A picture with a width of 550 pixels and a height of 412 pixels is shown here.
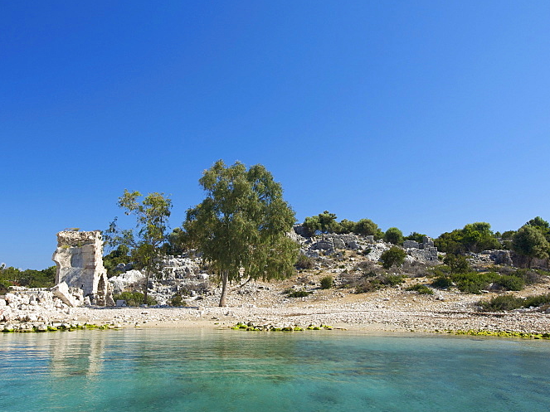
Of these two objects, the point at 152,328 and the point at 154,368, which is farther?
the point at 152,328

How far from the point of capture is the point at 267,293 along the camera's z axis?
3722 centimetres

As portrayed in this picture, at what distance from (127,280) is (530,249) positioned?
38.2 metres

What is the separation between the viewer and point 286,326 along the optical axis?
21148 millimetres

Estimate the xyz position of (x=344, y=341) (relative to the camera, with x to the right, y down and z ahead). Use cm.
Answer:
(248, 484, 1649)

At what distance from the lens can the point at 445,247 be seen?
200 ft

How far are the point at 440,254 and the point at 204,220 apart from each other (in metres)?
34.7

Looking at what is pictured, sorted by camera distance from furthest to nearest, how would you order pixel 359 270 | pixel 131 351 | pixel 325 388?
pixel 359 270, pixel 131 351, pixel 325 388

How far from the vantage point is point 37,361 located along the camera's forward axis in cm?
1093

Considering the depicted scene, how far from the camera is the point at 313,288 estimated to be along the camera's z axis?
36.9m

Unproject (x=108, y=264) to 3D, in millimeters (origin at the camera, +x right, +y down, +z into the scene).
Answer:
(-17884, 6242, 48777)

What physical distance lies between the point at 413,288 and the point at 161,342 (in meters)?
21.4

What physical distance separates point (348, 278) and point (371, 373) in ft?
93.3

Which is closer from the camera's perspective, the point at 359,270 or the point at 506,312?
the point at 506,312

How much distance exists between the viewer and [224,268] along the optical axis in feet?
96.7

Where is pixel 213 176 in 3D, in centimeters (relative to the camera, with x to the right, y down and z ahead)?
(-412, -193, 3045)

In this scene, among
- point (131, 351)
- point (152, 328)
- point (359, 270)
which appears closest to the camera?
point (131, 351)

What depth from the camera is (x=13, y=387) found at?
8123 millimetres

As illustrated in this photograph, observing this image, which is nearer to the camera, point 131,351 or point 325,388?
point 325,388

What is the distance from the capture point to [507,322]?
21.8 metres

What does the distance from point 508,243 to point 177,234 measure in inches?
1750

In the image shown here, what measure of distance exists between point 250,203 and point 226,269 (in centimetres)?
454

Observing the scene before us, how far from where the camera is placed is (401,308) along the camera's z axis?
27.1 meters
